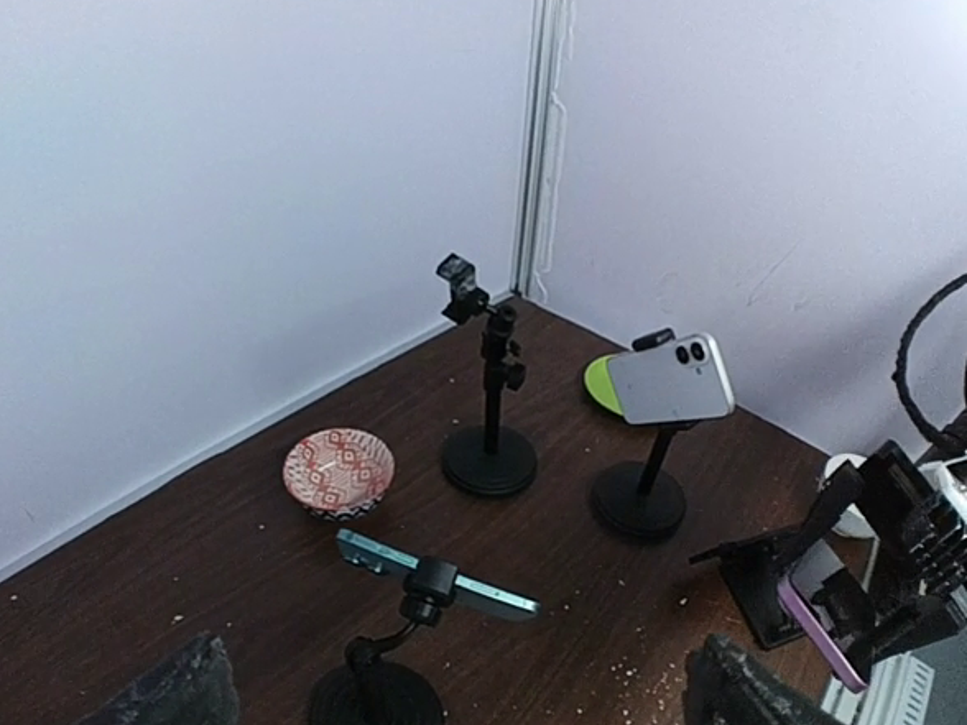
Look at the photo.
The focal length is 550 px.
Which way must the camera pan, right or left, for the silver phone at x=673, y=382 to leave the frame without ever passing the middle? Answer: left
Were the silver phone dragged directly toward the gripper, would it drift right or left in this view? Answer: left
